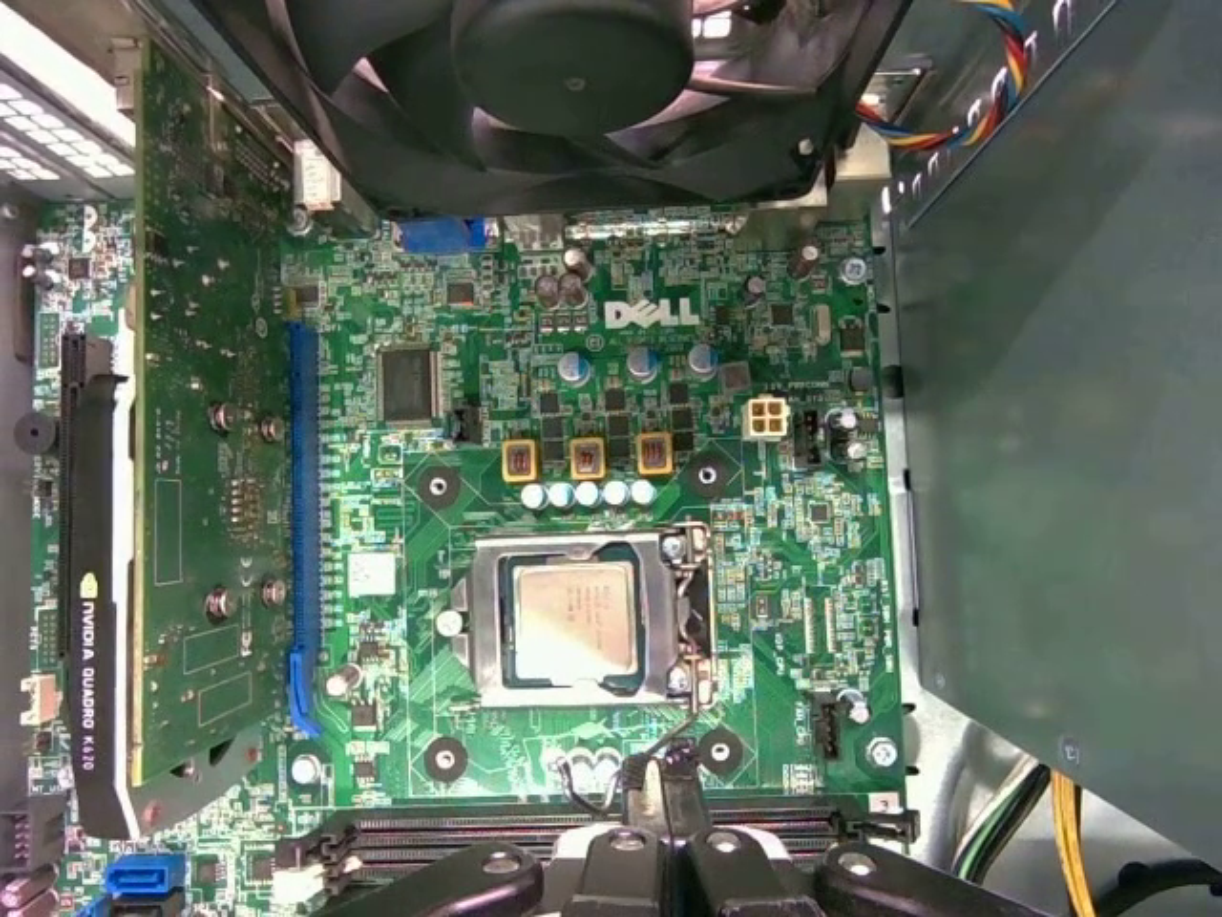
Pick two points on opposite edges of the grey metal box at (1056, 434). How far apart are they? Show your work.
Actual size ≈ 13.0 cm
Endpoints: (1056, 62), (1056, 767)
Size in pixels = 767 - 62 = 705 px
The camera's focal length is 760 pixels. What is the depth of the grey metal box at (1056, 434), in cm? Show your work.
Distance from the camera = focal length × actual size / size in pixels = 760 × 13.0 / 705 = 14.0 cm
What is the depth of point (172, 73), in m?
0.158
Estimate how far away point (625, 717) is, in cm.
20.7
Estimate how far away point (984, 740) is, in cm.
21.0
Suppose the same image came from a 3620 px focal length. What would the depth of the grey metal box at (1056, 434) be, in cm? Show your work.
Distance from the camera = focal length × actual size / size in pixels = 3620 × 13.0 / 705 = 66.8 cm
